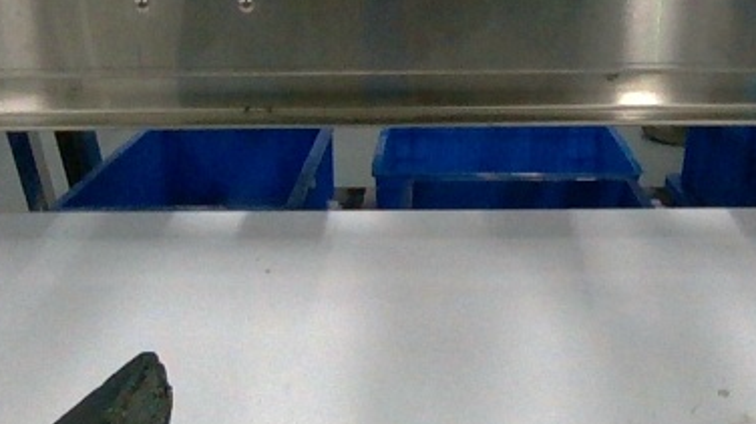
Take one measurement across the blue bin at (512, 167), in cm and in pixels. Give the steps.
Real span ≈ 42.1 cm
Edges: (374, 167), (640, 167)
Apparent span = 640 - 374 = 266 px
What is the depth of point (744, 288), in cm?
47.7
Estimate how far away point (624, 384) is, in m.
0.406
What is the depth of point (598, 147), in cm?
156.1
